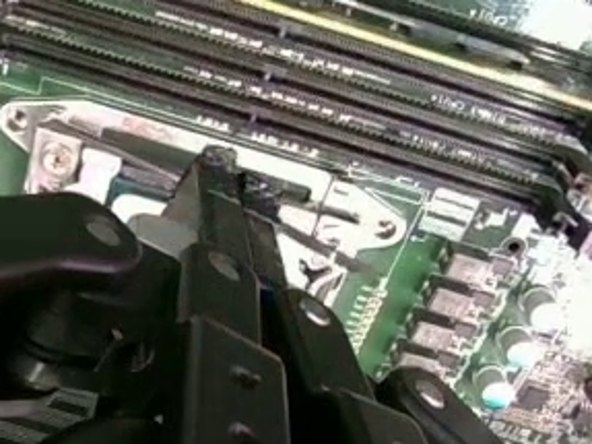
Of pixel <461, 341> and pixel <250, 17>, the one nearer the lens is pixel <250, 17>.
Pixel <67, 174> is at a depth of 19 centimetres.
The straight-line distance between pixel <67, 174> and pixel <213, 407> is 12 centimetres.
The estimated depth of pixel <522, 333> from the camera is 22 centimetres.
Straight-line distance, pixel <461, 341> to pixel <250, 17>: 10 centimetres.
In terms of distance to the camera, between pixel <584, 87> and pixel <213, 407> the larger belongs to pixel <584, 87>.
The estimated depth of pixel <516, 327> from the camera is 22 centimetres.
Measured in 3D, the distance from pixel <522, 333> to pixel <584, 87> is 7 centimetres.
